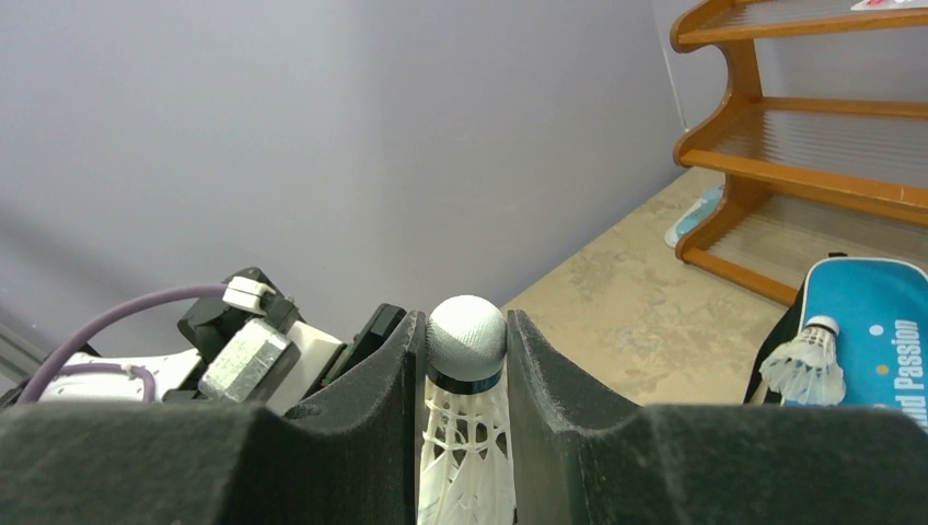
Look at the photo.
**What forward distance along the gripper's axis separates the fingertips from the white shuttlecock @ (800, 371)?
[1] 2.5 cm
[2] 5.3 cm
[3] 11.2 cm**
[3]

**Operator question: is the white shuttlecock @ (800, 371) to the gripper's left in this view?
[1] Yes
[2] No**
[2]

